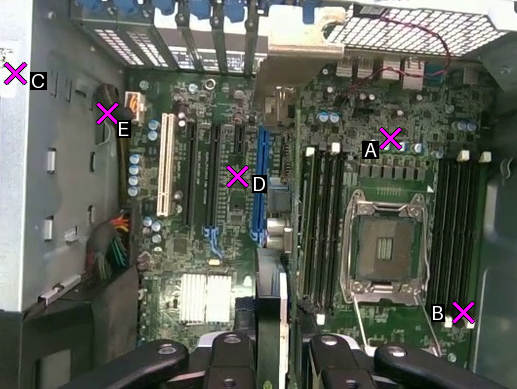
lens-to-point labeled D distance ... 34 centimeters
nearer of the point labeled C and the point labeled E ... the point labeled C
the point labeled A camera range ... 34 centimeters
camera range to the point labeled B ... 35 centimeters
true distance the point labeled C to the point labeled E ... 9 centimeters
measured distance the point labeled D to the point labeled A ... 14 centimeters
